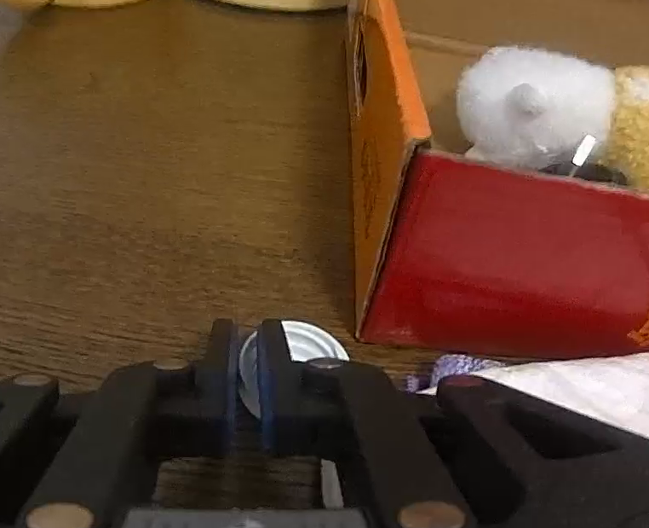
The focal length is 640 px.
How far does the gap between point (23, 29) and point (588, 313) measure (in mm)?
304

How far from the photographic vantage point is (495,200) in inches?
5.78

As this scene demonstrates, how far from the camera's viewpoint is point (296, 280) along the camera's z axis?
20.7cm

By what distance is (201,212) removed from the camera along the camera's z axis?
0.222 metres

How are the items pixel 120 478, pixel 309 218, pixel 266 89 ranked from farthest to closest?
pixel 266 89
pixel 309 218
pixel 120 478

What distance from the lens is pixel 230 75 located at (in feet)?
0.961

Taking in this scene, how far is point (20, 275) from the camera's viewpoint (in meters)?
0.185

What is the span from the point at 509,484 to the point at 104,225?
0.561 ft

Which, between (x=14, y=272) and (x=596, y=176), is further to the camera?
(x=596, y=176)

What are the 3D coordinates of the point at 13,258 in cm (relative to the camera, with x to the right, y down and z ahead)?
(-10.0, 0.0, 18.9)

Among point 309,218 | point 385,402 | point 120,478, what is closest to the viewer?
point 120,478

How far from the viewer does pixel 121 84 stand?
0.899 feet

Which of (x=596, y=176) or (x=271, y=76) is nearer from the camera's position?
(x=596, y=176)

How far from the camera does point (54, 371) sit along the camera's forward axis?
16.4 centimetres

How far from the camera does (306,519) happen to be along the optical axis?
0.210 ft

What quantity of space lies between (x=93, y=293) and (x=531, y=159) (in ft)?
0.568

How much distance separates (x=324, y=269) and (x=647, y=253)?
0.338 feet

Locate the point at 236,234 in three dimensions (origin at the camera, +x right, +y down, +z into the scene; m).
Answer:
(-0.030, -0.010, 0.216)

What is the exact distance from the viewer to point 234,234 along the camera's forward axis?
0.711ft

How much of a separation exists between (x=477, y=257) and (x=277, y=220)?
0.087 m

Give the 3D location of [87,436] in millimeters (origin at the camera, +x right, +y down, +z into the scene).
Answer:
(-30, 23, 76)

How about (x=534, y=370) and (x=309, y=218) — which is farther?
(x=309, y=218)

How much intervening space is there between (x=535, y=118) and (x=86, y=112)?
18.6cm
